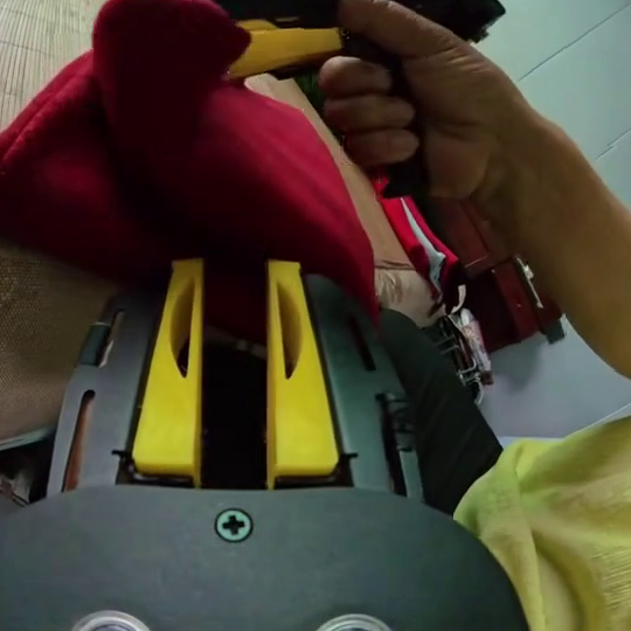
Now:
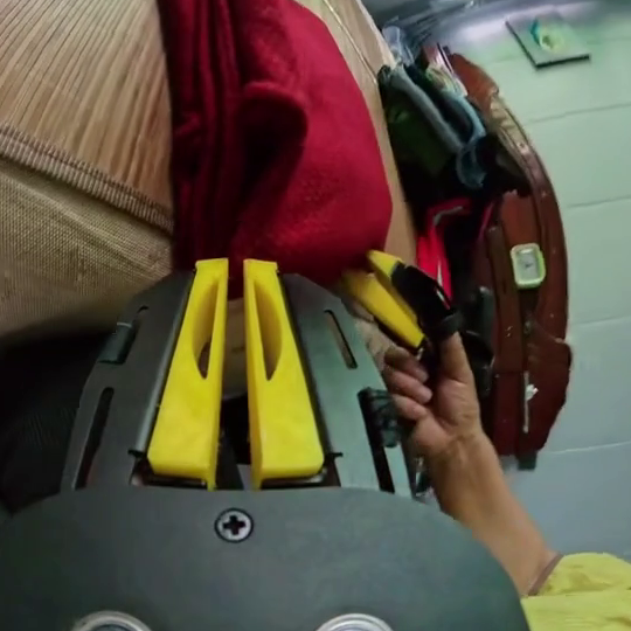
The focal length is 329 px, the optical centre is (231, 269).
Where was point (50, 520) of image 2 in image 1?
on the gripper
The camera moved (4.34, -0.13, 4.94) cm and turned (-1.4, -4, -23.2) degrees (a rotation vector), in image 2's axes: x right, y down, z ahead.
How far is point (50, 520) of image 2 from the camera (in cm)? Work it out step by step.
Match in image 1: it moves with the camera, so can't triangulate
Estimated depth: about 4.4 cm
